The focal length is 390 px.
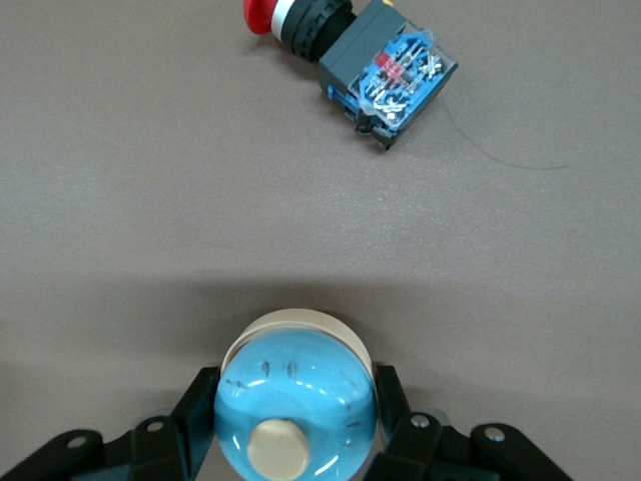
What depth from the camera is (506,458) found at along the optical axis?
0.310ft

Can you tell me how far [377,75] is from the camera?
0.135 m

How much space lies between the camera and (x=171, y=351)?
6.48 inches

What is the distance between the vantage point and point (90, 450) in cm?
10.1

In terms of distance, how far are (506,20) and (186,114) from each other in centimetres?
14.1

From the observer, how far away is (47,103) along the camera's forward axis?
6.74 inches

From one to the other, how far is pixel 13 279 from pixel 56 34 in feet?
0.363

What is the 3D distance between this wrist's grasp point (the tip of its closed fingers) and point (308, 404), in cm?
4.4

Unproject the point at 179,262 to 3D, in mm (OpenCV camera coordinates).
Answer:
(-61, 9, 166)

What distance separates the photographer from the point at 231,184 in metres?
0.165

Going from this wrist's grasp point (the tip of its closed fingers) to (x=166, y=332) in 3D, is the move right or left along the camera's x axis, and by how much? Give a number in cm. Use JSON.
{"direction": "left", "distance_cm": 5.6}

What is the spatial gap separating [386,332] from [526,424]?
67mm

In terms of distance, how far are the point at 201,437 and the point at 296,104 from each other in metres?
0.132

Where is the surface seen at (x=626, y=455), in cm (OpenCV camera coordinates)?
(12.0, 8.4, 15.2)

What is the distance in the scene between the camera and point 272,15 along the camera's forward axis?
0.468ft

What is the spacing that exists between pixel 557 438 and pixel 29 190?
0.247m

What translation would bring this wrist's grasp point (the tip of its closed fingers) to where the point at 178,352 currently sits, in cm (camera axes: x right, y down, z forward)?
(-5.0, -1.3, 0.1)

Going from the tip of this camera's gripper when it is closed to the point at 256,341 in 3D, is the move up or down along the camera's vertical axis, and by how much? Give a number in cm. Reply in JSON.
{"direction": "up", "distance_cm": 2.5}

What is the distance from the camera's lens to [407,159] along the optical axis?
161 mm

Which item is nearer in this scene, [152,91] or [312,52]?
[312,52]

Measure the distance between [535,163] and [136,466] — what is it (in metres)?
0.170

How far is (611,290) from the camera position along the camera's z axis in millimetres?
154

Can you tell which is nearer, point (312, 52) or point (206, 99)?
point (312, 52)

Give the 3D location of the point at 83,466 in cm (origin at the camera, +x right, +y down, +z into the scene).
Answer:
(-6.1, 5.7, 9.8)
